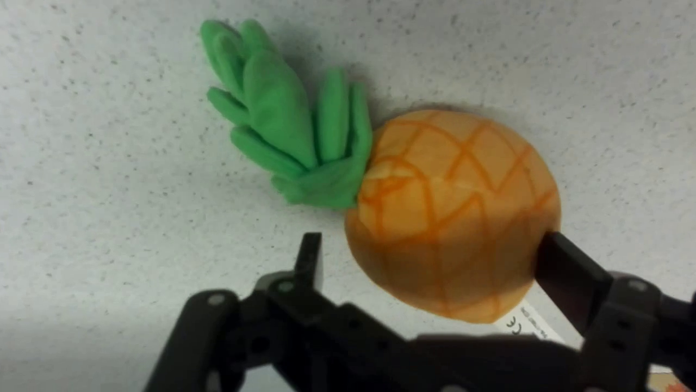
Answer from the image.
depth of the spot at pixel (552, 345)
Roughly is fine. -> About 9 cm from the camera.
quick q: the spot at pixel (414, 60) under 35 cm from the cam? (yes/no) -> yes
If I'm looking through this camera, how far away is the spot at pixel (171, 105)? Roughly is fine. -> Around 17 cm.
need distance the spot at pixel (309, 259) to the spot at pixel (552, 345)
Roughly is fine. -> Around 7 cm.
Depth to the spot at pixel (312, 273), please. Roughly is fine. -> The camera is 13 cm from the spot at pixel (312, 273).
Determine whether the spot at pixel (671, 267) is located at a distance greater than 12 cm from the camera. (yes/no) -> yes
